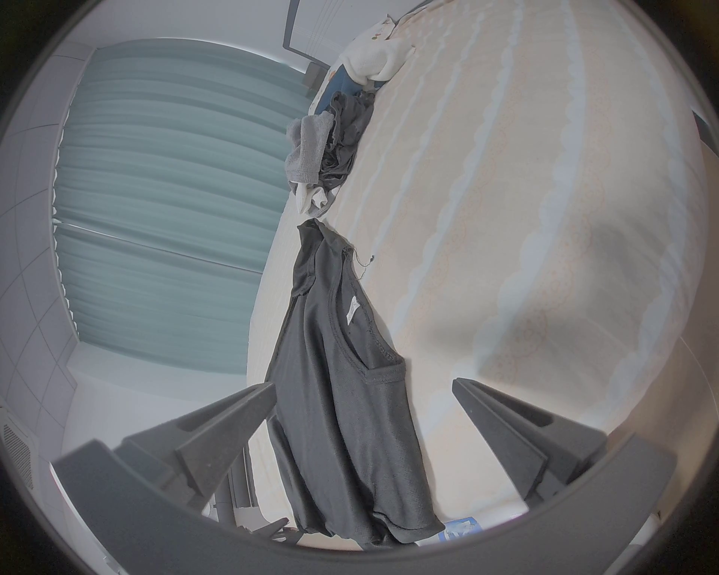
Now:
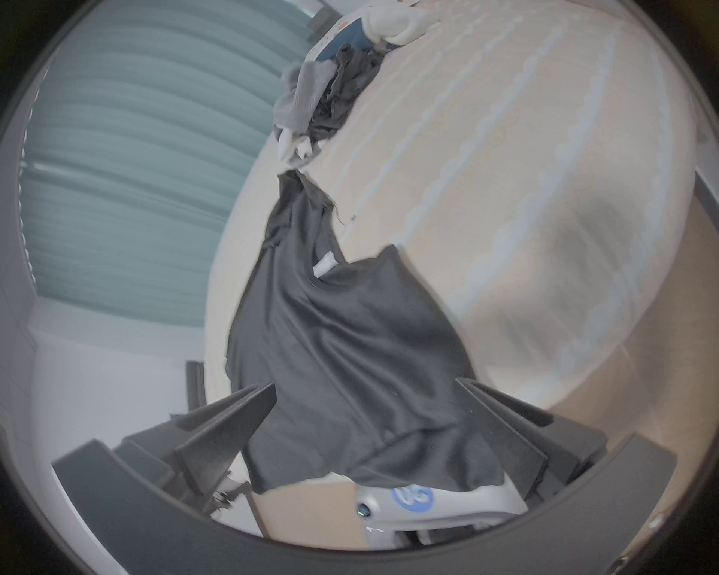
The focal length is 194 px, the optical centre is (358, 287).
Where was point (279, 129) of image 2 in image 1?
[294, 184]
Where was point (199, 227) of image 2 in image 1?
[236, 280]
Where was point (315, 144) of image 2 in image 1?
[328, 192]
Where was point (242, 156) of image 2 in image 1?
[268, 211]
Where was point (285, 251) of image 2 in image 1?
[313, 298]
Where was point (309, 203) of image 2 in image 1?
[330, 250]
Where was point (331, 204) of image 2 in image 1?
[351, 248]
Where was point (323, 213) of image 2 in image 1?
[344, 258]
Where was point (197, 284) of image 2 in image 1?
[239, 333]
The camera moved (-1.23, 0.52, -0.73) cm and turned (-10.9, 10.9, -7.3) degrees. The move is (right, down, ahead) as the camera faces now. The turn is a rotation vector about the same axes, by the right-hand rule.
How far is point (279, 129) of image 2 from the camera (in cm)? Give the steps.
Match in image 1: (294, 184)
Lens distortion: too large to triangulate
Depth by eye ≈ 35.7 cm
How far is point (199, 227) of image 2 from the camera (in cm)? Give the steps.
Match in image 1: (236, 280)
Lens distortion: too large to triangulate
Depth by eye ≈ 136.3 cm
